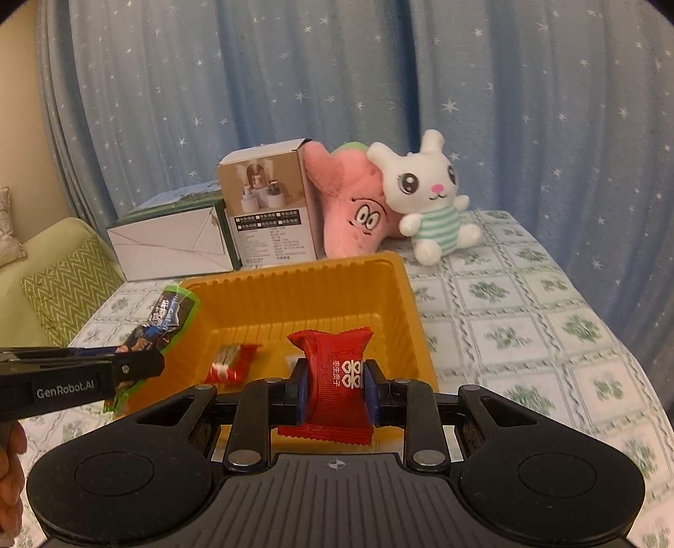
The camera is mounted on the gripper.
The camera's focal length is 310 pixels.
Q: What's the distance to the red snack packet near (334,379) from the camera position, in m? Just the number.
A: 0.133
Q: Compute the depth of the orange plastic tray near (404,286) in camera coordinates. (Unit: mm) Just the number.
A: 298
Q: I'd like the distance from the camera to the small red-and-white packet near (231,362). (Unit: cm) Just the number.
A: 29.8
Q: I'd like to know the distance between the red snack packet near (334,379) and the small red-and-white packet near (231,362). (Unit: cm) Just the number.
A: 19.8
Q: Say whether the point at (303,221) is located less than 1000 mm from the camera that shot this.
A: Yes.
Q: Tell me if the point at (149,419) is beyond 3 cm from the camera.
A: Yes.
